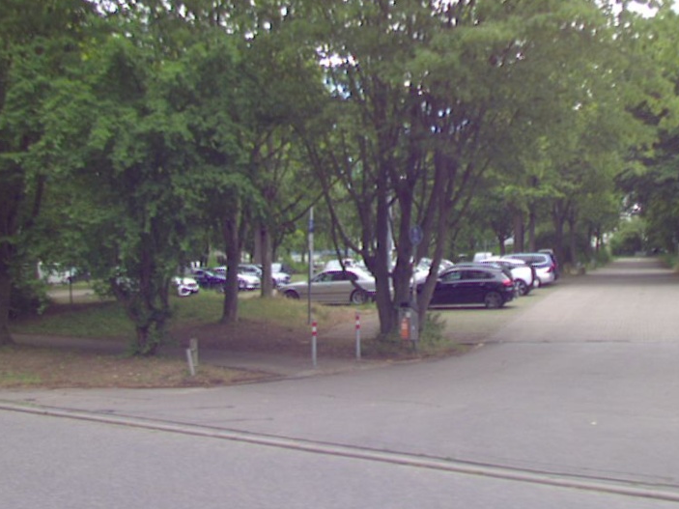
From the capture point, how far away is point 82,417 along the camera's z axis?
1292 centimetres

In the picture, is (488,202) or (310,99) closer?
(310,99)

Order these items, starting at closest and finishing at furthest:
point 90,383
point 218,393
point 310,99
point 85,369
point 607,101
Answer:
point 218,393 → point 90,383 → point 85,369 → point 310,99 → point 607,101

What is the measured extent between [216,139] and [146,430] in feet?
25.0

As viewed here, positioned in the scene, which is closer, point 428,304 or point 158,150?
point 158,150

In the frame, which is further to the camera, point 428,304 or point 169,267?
point 428,304

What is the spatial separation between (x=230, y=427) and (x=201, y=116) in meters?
8.06

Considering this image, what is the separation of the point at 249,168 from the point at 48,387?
6.18 metres

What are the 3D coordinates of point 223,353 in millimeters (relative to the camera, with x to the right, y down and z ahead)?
(-2746, 2301, 22848)

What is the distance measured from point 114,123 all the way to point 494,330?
12836mm

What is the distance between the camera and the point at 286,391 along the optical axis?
16.0 meters

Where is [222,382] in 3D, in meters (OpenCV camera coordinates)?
(-2.15, 2.30, 17.74)

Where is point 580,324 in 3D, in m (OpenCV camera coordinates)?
(6.99, 1.96, 27.77)

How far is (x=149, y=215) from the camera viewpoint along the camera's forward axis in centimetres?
1787

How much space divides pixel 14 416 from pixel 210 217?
8.25 metres

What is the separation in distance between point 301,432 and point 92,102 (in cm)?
1078

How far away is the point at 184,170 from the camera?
60.0ft

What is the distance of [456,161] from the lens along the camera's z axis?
22068 mm

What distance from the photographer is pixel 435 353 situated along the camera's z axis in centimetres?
2095

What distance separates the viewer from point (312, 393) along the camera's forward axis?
51.1 feet

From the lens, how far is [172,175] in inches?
699

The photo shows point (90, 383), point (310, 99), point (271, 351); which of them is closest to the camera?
point (90, 383)

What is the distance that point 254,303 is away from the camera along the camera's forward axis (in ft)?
108
